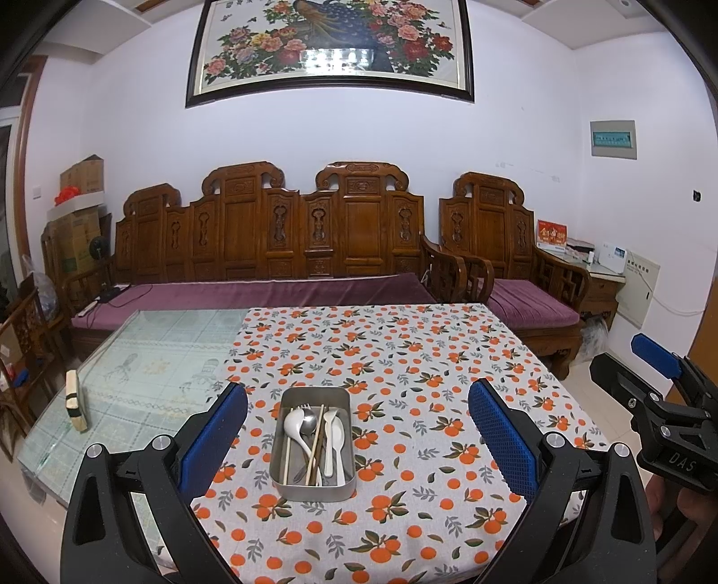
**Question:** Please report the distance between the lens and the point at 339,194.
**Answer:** 145 centimetres.

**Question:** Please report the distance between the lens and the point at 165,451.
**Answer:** 6 centimetres.

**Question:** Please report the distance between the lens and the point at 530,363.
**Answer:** 63 centimetres.

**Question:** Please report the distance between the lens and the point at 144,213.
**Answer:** 136 centimetres.

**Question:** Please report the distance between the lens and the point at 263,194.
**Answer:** 142 centimetres.

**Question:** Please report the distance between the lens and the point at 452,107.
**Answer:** 130 centimetres.

